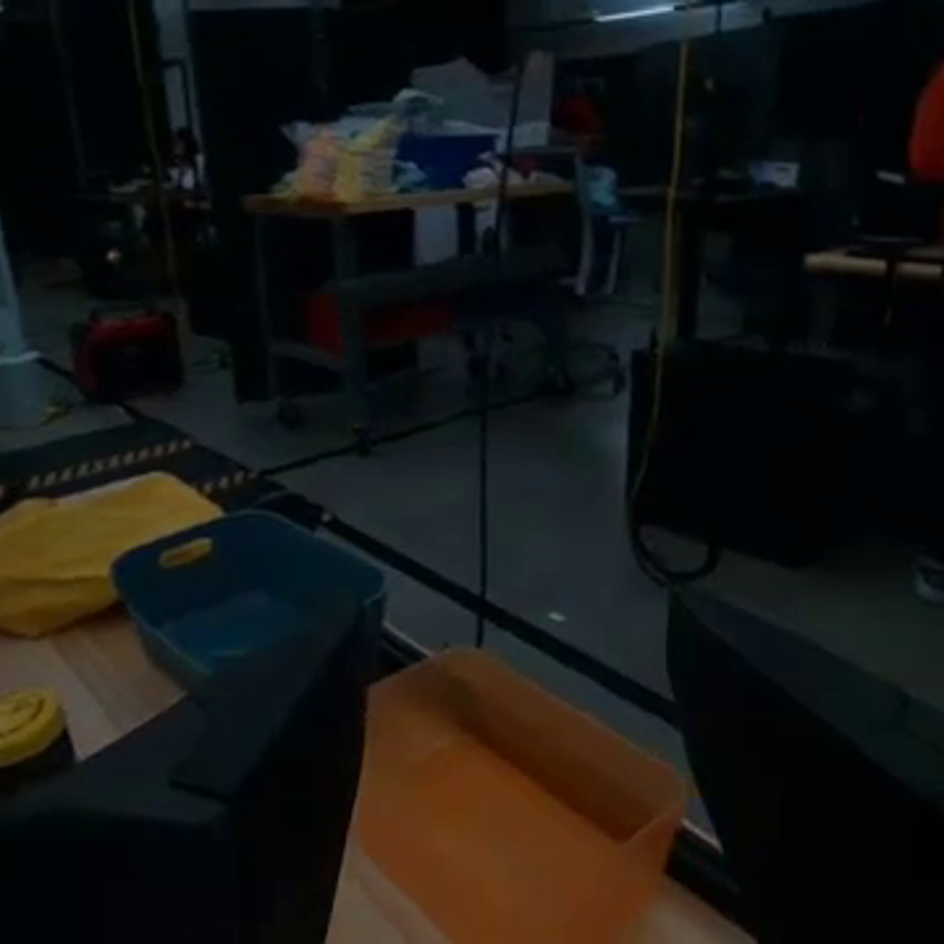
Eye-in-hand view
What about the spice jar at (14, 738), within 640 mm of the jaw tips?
Yes.
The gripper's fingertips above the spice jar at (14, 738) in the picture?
Yes.
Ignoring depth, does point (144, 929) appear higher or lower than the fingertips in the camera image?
Lower.
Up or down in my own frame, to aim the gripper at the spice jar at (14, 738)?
Down.
